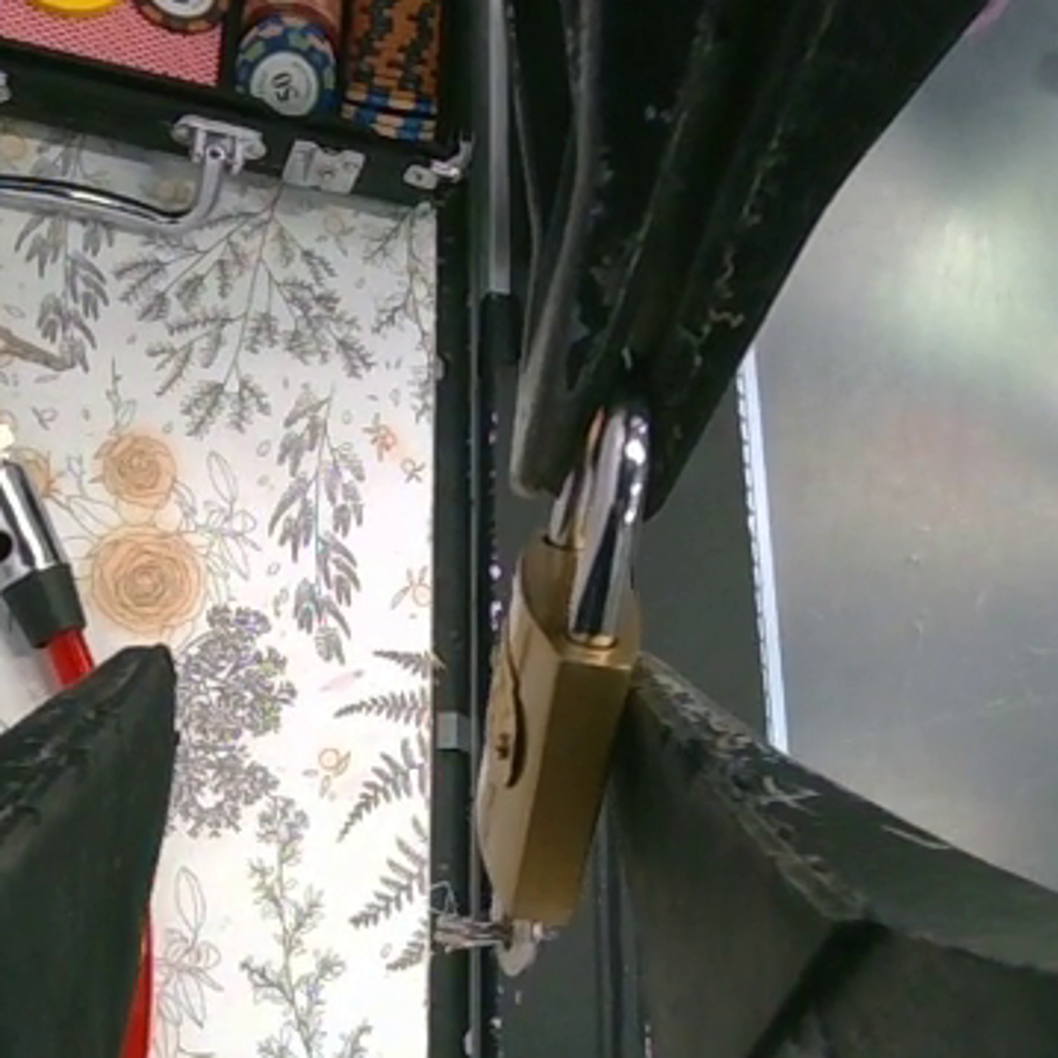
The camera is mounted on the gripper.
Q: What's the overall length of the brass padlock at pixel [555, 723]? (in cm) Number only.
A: 5
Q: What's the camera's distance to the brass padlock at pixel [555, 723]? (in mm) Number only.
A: 124
